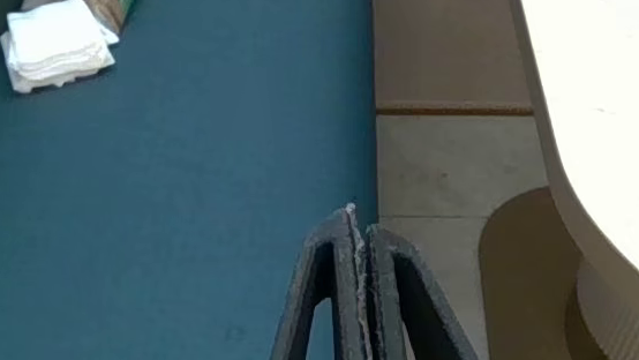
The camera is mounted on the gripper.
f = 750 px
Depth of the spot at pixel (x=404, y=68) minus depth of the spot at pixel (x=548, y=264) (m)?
0.375m.

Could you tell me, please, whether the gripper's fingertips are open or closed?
Closed, or nearly so

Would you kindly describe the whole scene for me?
A wide blue surface fills the left side, with a stack of white napkins or cloths in its upper corner. To the right are a tiled floor and a pale, round-edged table. Two dark gripper fingers reach in from the bottom.

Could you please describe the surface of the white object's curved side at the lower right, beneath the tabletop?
It appears to have fine vertical ridges running along it.

